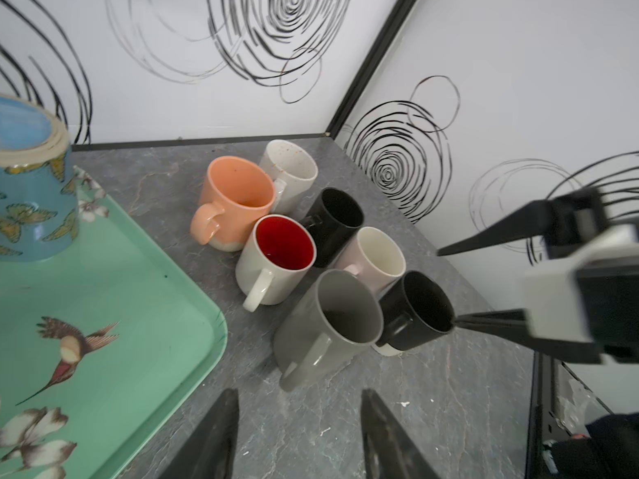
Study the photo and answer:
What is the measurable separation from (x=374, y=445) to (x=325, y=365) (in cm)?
20.3

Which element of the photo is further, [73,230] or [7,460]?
[73,230]

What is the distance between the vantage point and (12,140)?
7.57 inches

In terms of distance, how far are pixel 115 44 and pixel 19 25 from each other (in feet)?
0.301

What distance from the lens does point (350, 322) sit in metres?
0.330

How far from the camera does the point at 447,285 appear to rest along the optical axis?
632mm

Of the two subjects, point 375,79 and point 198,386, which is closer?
point 198,386

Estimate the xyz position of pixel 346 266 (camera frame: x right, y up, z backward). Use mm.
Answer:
(35, -35, -384)

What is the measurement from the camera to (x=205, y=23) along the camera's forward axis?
0.407m

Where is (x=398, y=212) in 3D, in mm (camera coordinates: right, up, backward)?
(200, 63, -726)

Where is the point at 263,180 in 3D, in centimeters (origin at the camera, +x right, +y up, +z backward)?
(-7.8, 7.5, -37.2)

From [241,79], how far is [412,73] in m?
0.431

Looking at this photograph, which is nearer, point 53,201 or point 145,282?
point 53,201

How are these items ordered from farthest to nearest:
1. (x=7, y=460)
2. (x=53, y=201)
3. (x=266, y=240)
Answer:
(x=266, y=240), (x=53, y=201), (x=7, y=460)

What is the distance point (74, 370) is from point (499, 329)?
34.6cm

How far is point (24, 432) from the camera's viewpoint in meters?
0.183

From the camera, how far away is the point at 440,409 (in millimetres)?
406

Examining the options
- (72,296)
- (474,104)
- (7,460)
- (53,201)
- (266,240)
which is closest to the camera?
(7,460)

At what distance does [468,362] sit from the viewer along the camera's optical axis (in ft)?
1.654

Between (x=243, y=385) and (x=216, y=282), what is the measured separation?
121mm

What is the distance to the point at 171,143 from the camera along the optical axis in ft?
1.538

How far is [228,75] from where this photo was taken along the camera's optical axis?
491mm

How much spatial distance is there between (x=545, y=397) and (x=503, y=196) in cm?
38.8
